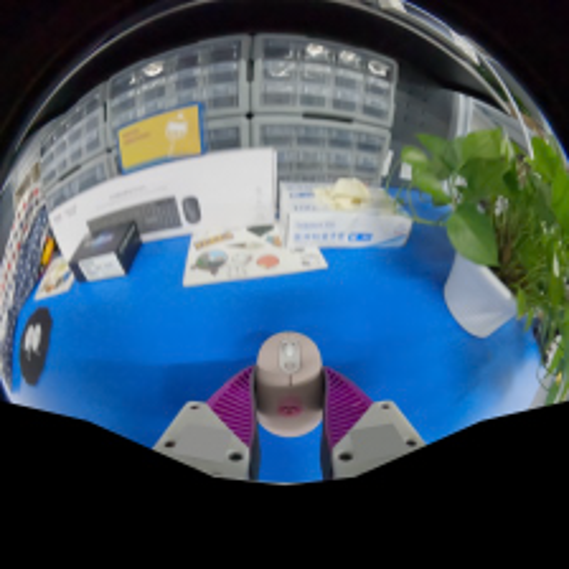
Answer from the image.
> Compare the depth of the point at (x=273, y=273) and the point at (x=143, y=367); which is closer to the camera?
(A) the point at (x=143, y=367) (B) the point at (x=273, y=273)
A
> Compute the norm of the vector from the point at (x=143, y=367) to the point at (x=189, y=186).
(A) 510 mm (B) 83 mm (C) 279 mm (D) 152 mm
C
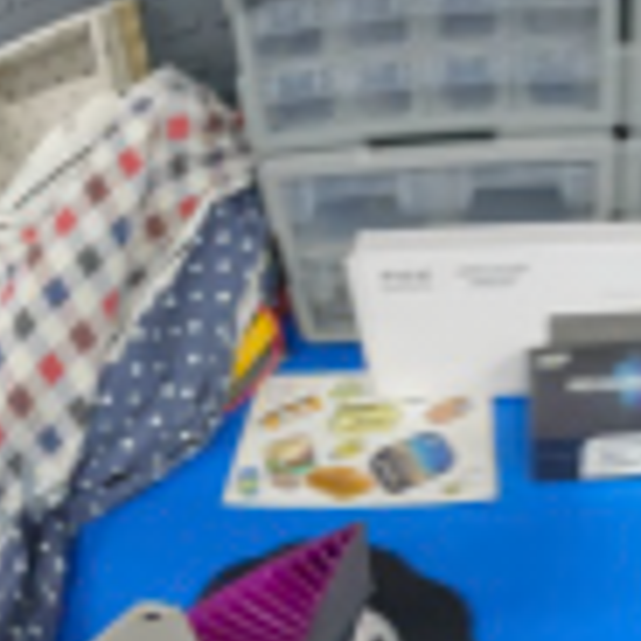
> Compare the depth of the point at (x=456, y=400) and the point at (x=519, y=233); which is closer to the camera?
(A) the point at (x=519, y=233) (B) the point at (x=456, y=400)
A
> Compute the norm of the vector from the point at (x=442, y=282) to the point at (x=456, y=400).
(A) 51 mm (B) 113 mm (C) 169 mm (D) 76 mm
B
